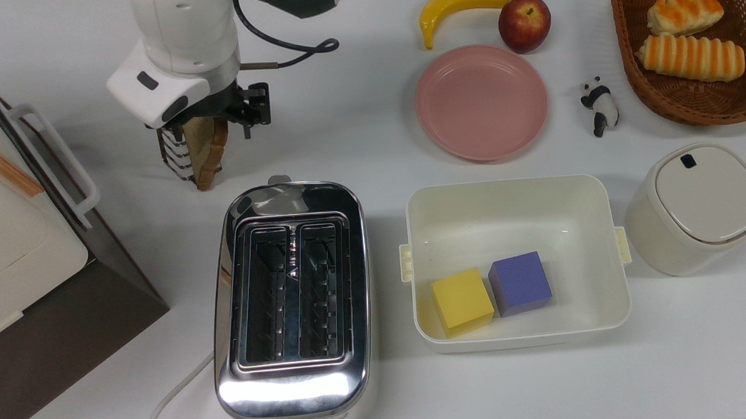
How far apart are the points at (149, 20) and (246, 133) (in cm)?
28.9
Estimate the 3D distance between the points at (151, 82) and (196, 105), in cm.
7.3
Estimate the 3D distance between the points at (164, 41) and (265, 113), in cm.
21.9
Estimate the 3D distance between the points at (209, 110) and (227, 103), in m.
0.02
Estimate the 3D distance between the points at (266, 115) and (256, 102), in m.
0.03
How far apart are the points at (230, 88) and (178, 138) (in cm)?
15.9
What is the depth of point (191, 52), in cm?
58.1
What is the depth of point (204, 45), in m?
0.57
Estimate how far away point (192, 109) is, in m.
0.69
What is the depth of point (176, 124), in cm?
76.3
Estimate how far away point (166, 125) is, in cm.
76.2
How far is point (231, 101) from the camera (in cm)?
70.8
